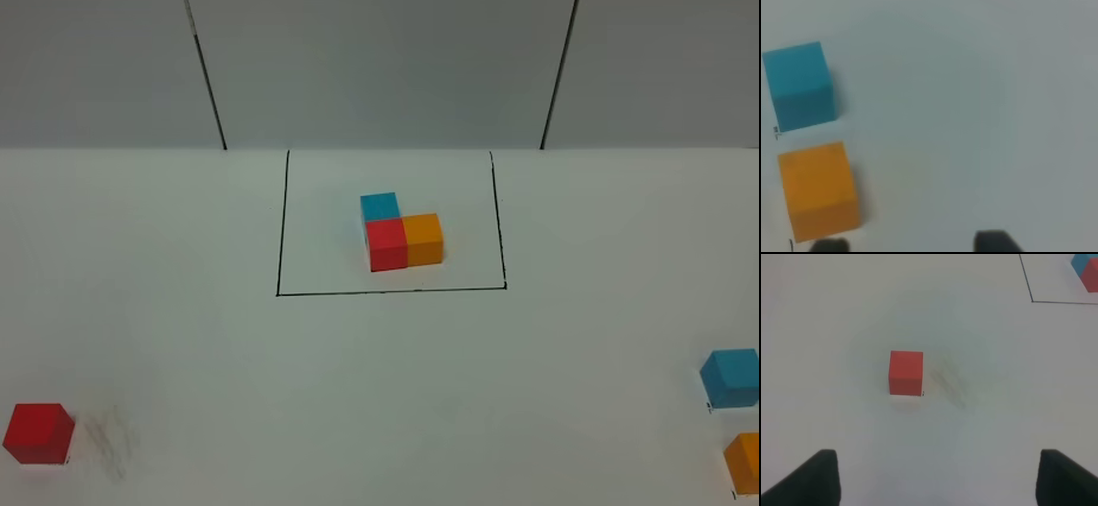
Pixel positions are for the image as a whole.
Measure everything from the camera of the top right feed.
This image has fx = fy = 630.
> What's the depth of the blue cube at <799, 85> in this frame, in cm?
41.6 cm
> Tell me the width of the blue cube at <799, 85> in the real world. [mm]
41 mm
